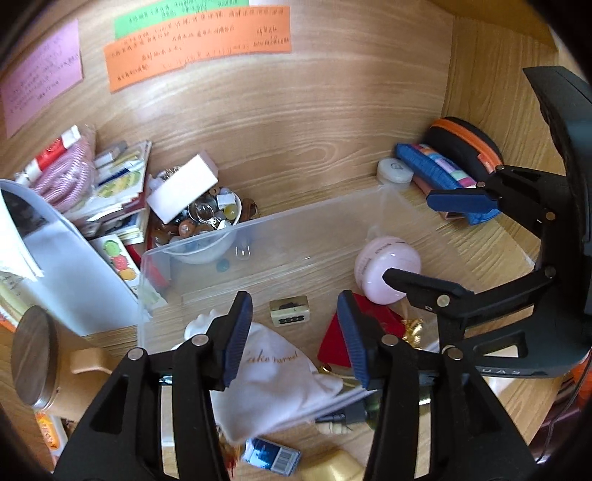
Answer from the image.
- Which side of the photo, top or bottom, should a crop start from so that the red pouch disappears before the white cap seen at x=394, y=172?
- bottom
- Is the white cap seen at x=394, y=172 less or more of a hazard to an arm working on the left side of the view than to one on the right?
- less
- Would tapping the white box seen at x=183, y=189 from the right move it closer to the middle of the image?
- no
- Suppose I mirror this picture across its horizontal axis. Would the round pink case seen at x=387, y=254 then appear on the right or left?
- right
